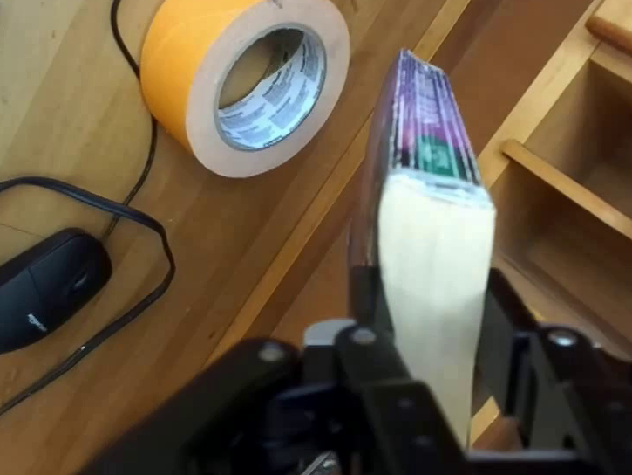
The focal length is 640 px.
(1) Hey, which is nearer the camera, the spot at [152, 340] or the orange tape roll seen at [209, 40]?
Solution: the orange tape roll seen at [209, 40]
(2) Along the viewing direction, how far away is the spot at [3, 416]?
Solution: around 47.0 cm
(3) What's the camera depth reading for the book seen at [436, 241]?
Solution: around 16.6 cm
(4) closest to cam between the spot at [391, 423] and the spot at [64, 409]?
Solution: the spot at [391, 423]
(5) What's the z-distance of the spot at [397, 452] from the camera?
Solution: around 8.7 cm
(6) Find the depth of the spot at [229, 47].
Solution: around 32.8 cm
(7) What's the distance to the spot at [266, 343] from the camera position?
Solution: around 12.1 cm
